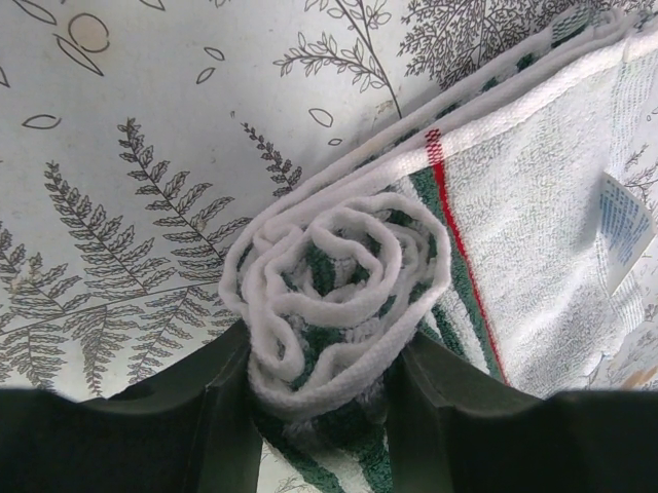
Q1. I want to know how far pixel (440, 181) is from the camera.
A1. 138 mm

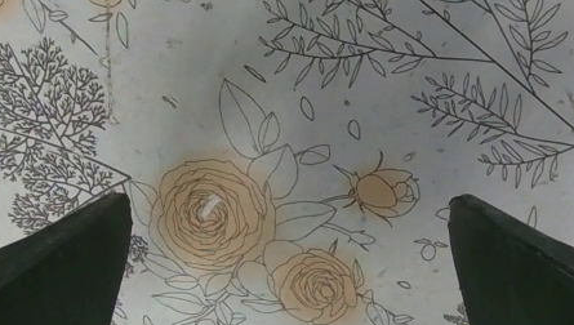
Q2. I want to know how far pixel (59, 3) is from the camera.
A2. 170 mm

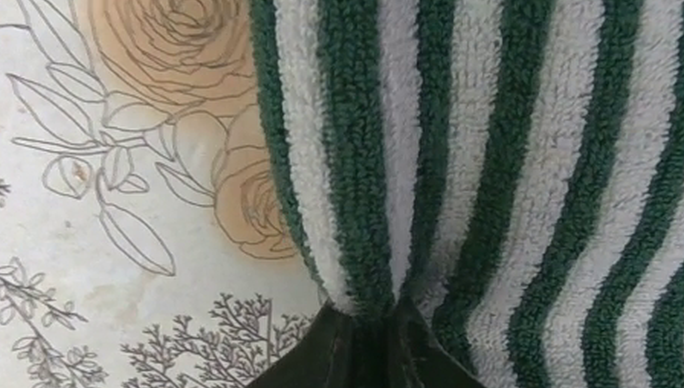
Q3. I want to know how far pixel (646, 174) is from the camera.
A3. 133 mm

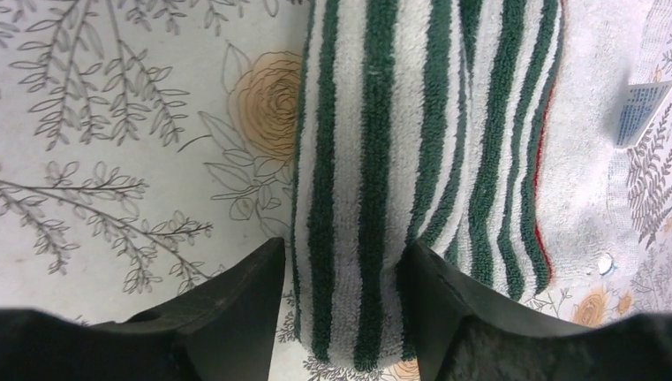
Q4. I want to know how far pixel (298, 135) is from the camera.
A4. 131 mm

